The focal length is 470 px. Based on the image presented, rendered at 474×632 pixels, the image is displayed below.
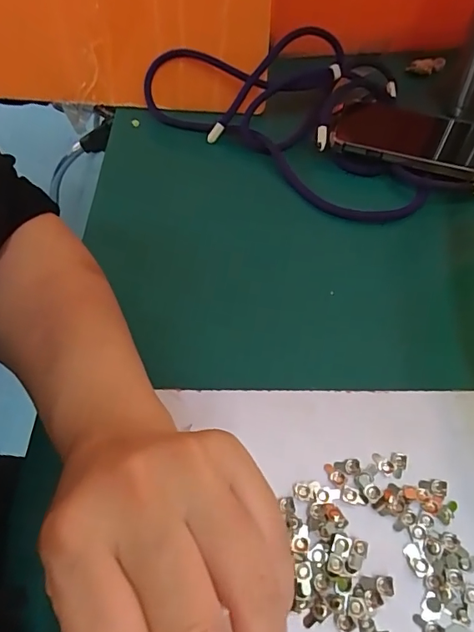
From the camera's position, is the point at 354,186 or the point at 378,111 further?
the point at 378,111

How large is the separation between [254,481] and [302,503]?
8.9 cm

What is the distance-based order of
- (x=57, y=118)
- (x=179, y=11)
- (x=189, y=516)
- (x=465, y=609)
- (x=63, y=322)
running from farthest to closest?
(x=57, y=118) > (x=179, y=11) > (x=63, y=322) > (x=465, y=609) > (x=189, y=516)

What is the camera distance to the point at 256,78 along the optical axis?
17.68 inches

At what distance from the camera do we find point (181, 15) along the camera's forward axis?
1.525ft

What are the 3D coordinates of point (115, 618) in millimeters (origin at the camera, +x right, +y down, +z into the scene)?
(-32, 79, 122)

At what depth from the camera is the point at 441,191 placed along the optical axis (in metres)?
0.399

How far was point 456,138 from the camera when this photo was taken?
0.472 m

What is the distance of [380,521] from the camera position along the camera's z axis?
23.4cm

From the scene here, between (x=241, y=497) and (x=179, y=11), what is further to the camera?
(x=179, y=11)

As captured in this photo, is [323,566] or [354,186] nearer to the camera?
[323,566]

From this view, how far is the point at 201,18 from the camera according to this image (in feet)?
1.536

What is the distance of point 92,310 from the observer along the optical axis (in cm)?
26.7

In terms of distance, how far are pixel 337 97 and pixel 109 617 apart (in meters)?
0.481

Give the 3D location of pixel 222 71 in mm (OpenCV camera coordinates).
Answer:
(-14, -236, 456)

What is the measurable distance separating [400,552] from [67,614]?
0.164 m

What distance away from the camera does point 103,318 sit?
0.265m

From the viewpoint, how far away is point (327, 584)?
0.709ft

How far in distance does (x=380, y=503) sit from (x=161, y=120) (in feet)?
1.356

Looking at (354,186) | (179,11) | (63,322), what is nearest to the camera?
(63,322)

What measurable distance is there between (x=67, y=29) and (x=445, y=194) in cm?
38.9

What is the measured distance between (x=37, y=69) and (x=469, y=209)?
1.444ft

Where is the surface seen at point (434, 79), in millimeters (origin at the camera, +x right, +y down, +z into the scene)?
(220, -263, 521)
